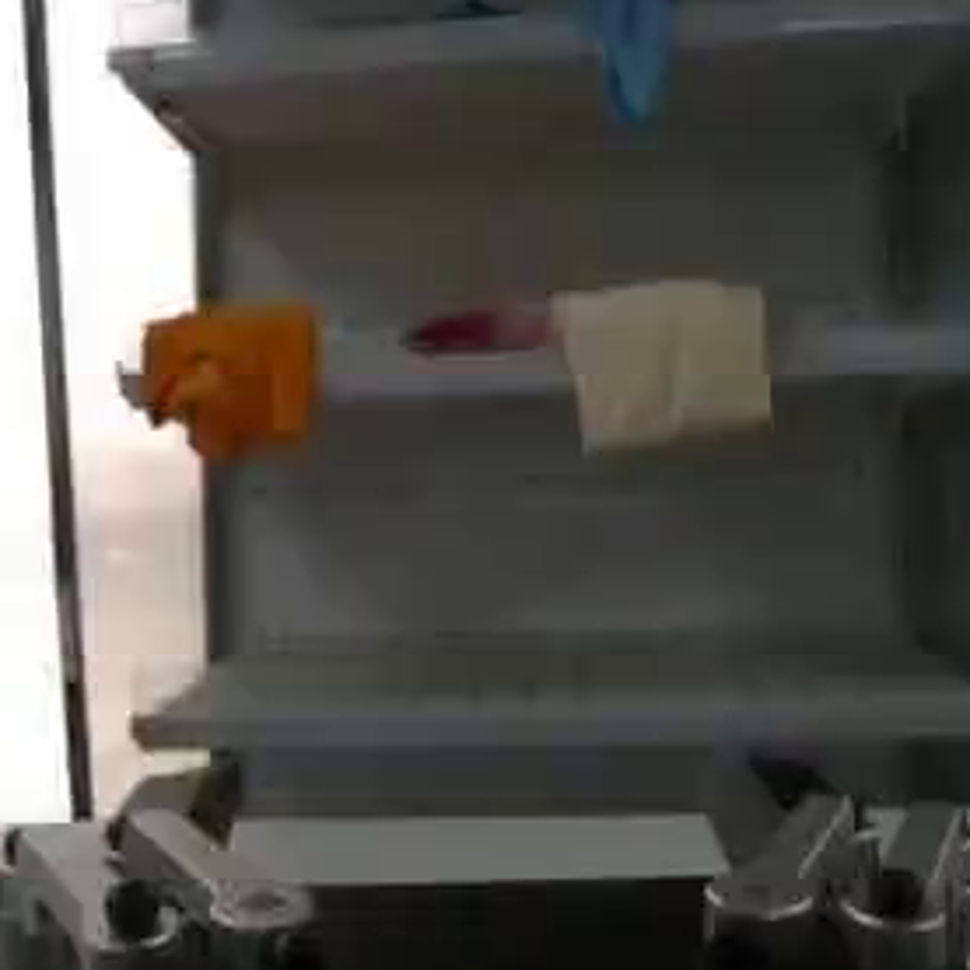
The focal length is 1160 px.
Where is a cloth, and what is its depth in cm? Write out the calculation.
Location: (663, 341)
Endpoints: (572, 374), (763, 347)
Apparent span = sqrt((763 - 572)^2 + (374 - 347)^2) = 193 px
Real span: about 18.8 cm
Depth = focal length * real span / apparent span = 1160 * 18.8 / 193 = 113.0 cm
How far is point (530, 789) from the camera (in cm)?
152.6
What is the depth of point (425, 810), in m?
1.568
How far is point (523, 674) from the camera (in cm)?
133.0
